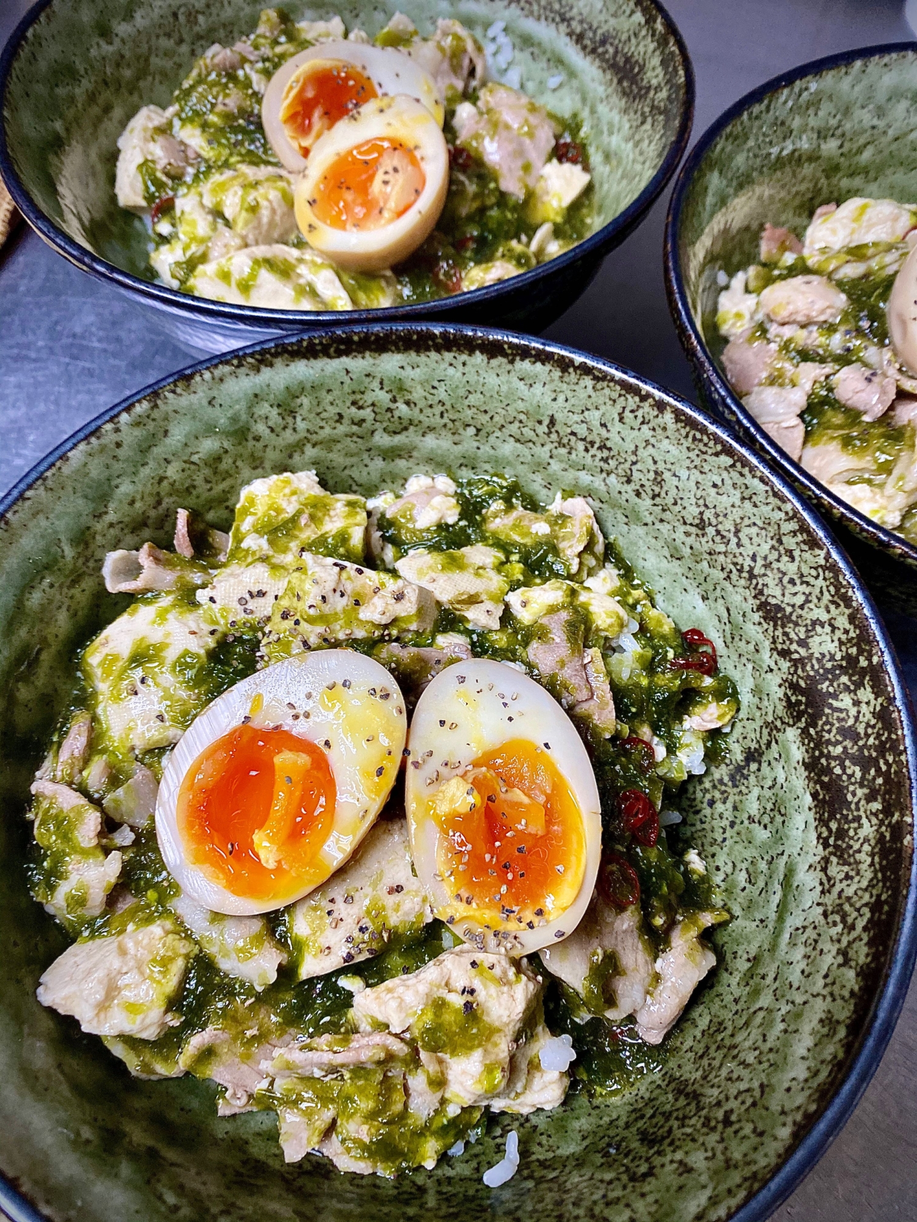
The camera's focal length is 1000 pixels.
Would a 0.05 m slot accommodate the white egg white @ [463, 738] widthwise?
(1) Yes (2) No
1
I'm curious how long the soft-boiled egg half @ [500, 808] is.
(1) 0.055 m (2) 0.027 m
1
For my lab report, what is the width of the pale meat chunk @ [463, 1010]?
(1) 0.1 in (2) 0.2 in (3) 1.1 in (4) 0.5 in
3
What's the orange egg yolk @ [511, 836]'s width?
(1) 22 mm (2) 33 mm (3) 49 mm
2
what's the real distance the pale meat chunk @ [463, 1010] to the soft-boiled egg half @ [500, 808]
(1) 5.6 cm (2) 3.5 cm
2
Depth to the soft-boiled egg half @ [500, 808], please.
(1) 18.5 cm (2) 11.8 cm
1
